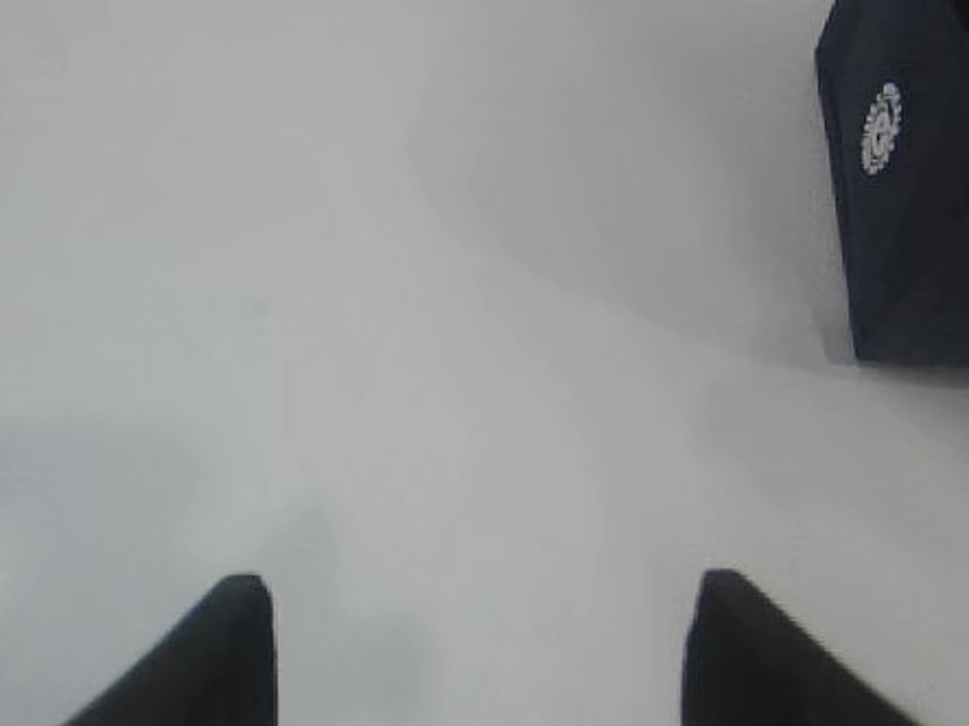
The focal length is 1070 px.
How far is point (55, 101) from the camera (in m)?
0.599
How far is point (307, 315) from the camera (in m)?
0.493
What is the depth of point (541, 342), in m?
0.474
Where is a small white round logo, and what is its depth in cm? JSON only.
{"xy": [886, 110], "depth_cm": 43.1}
